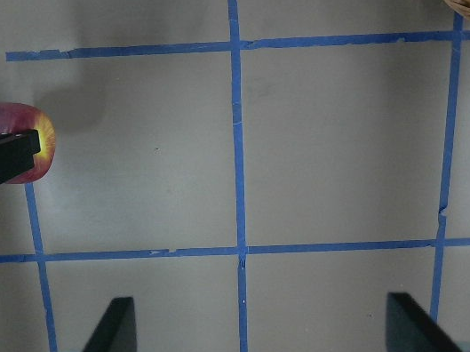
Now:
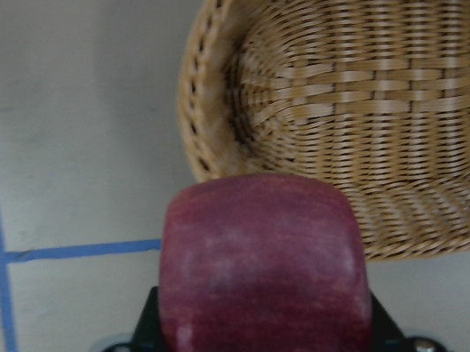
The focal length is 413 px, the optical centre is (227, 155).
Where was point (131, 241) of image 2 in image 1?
[334, 35]
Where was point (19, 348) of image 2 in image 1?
[241, 122]
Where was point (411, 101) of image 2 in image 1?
out of view
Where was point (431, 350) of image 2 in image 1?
on the gripper
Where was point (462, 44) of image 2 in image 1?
out of view
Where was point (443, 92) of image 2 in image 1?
out of view
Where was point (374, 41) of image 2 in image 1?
out of view
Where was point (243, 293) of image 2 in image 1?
out of view
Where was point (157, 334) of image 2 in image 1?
on the gripper
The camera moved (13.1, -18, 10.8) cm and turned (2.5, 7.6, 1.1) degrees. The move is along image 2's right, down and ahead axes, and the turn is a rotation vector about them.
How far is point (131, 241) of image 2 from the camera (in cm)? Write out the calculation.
Same point in image 1: (334, 35)
Lens distortion: small
With the camera's turn undone = (334, 35) rotated by (-2.5, -7.6, -1.1) degrees = (274, 56)
Parallax in y = 56 - 241 = -185 px
Pixels from centre = 56 - 155 = -99 px
Depth = (focal length × move down - pixels from centre × move ahead) / parallax = (413 × (-18) - (-99) × 10.8) / (-185) = (-7434 - (-1069.2)) / (-185) = -6364.8 / (-185) = 34.4 cm
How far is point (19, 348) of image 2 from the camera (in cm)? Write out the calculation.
Same point in image 1: (241, 122)
Lens distortion: small
With the camera's turn undone = (241, 122) rotated by (-2.5, -7.6, -1.1) degrees = (186, 140)
Parallax in y = 140 - 348 = -208 px
Pixels from centre = 140 - 155 = -15 px
Depth = (focal length × move down - pixels from centre × move ahead) / parallax = (413 × (-18) - (-15) × 10.8) / (-208) = (-7434 - (-162)) / (-208) = -7272 / (-208) = 35.0 cm
